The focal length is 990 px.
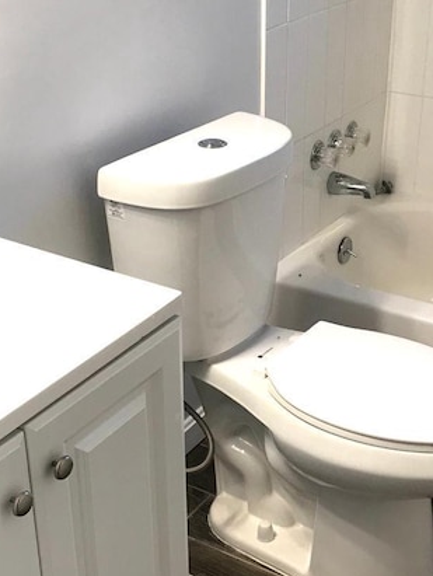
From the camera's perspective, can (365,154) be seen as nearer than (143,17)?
No

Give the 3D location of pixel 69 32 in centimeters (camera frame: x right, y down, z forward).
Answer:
(-24, -41, 161)

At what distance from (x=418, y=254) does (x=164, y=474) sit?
5.30 feet

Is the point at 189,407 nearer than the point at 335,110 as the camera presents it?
Yes

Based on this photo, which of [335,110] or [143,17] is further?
[335,110]

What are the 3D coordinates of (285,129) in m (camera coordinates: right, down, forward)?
(0.13, -0.29, 1.84)

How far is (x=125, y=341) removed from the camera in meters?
1.19

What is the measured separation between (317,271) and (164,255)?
0.80m

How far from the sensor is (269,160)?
1.72 metres

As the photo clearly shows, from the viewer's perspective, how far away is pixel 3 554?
109 cm

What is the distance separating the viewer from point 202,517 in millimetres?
2115

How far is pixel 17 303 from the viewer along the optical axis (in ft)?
4.11

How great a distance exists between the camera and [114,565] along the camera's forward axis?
128cm

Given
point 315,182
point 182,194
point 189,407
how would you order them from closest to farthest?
point 182,194, point 189,407, point 315,182

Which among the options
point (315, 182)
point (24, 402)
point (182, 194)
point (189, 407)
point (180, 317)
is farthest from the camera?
point (315, 182)

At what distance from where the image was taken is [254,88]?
83.6 inches

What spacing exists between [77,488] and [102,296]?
0.25 metres

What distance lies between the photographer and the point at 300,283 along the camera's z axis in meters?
2.34

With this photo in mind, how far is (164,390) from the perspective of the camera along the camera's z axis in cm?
131

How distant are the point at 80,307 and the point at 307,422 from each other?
61 cm

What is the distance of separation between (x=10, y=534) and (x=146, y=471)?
0.25 m

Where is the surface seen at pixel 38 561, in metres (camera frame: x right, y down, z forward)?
(-0.21, 0.32, 1.15)

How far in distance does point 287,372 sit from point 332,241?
82 centimetres
